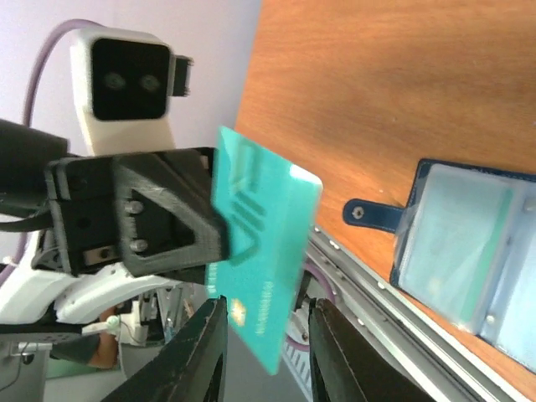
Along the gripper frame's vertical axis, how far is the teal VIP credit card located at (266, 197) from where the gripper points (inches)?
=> Up: 1.0 inches.
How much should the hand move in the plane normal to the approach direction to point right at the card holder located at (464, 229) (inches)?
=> Right: 4.8 inches; down: 1.4 inches.
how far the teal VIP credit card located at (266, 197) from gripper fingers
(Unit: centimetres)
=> 3.7 centimetres.
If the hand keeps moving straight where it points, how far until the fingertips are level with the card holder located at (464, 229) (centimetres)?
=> 10.5 centimetres.
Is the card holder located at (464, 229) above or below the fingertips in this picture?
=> Above.
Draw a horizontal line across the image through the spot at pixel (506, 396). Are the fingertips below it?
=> No.
